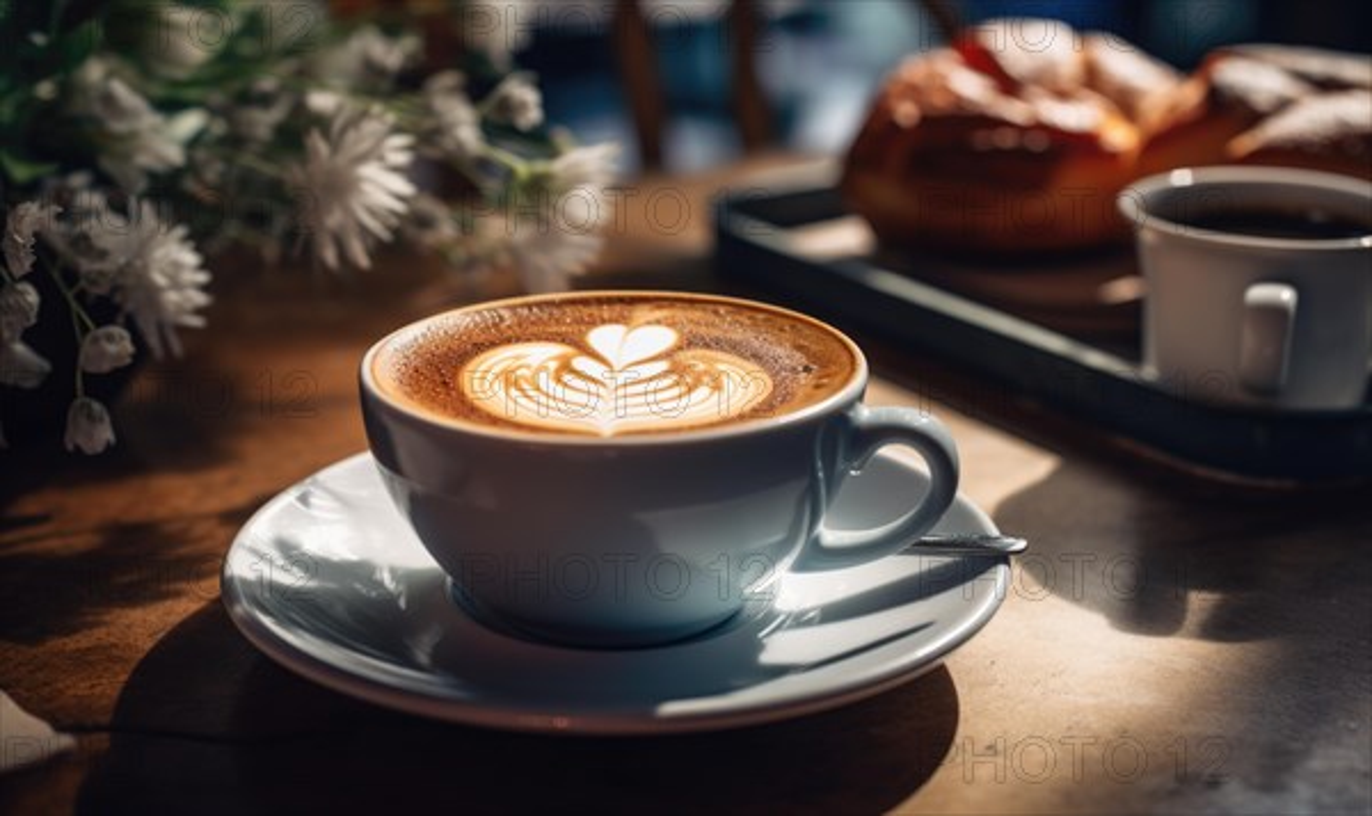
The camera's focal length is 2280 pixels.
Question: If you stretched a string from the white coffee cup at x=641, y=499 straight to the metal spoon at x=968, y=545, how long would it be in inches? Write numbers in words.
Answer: Three inches

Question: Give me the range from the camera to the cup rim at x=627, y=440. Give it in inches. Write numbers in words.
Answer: Seventeen inches

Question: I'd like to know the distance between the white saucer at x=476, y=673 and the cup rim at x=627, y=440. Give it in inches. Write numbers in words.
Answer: Two inches

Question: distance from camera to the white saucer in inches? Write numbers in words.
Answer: Seventeen inches

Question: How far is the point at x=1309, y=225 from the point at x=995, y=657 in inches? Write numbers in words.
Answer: Eight inches

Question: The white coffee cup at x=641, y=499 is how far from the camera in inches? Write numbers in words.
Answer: Seventeen inches

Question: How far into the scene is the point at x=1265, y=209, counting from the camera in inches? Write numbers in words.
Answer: Twenty-four inches

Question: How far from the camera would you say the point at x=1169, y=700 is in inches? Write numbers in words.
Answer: Eighteen inches

